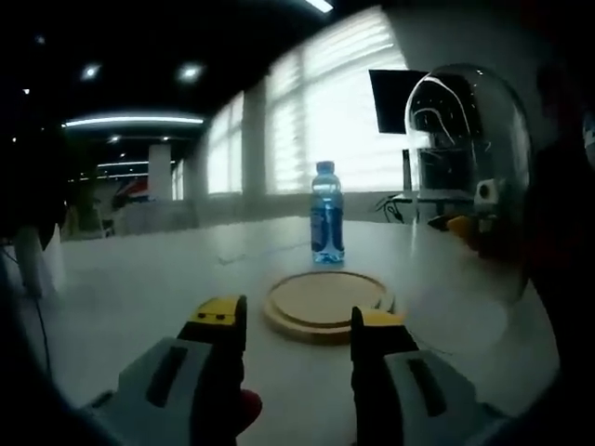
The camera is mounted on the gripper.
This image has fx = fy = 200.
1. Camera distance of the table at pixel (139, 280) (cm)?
29.5
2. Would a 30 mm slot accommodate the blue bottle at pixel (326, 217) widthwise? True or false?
False.
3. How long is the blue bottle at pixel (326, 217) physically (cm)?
21.6
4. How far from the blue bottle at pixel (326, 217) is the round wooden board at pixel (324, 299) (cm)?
19.5
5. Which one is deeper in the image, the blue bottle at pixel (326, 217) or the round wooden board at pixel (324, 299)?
blue bottle
